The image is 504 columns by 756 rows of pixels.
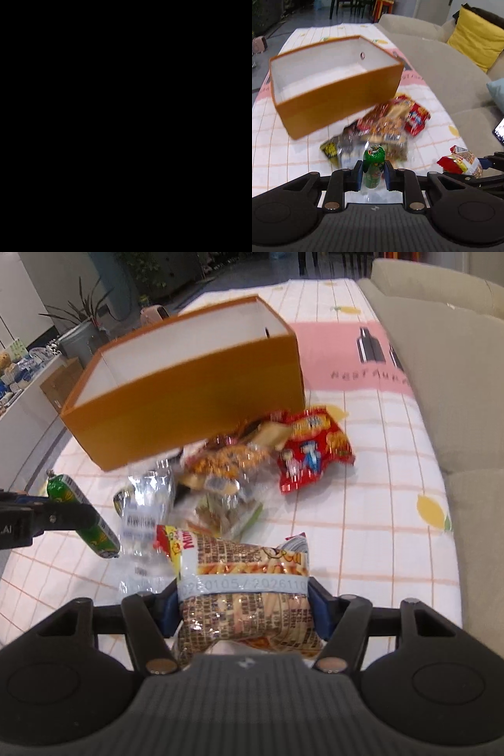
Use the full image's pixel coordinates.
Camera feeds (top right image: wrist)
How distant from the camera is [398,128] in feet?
0.980

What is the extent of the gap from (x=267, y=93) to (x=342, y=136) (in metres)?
0.318

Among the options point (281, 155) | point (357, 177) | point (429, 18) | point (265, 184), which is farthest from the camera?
point (429, 18)

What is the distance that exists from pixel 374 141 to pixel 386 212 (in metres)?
0.227

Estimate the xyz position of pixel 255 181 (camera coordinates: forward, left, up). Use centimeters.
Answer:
(20.9, 26.0, -11.5)

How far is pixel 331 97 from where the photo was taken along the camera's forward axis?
0.861ft

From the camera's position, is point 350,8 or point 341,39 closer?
point 341,39

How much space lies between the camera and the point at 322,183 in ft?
0.295

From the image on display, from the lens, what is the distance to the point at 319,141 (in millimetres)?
295

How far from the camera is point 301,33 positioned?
67.6 cm

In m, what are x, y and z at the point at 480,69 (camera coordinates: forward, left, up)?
(0.741, -0.690, 0.387)

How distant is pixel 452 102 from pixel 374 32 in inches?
24.79

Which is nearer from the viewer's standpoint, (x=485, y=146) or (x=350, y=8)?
(x=485, y=146)

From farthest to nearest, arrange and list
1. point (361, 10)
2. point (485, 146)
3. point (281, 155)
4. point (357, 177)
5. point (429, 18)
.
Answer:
point (361, 10) → point (429, 18) → point (485, 146) → point (281, 155) → point (357, 177)

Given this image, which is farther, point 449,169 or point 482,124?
point 482,124

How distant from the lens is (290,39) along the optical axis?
614 mm

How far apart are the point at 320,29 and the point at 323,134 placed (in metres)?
0.789

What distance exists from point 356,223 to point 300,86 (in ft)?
1.395

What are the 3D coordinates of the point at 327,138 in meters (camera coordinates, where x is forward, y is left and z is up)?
(0.303, 0.110, -0.026)

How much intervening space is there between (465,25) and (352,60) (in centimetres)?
92.2

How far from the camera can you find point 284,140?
0.915ft

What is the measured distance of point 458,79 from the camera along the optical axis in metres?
0.572

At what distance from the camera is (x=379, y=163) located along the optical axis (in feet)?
0.428
